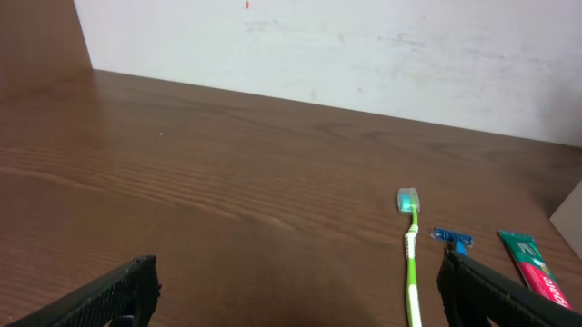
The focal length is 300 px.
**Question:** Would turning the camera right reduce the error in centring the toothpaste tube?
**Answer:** yes

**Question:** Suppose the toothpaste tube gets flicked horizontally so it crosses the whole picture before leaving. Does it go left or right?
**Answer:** left

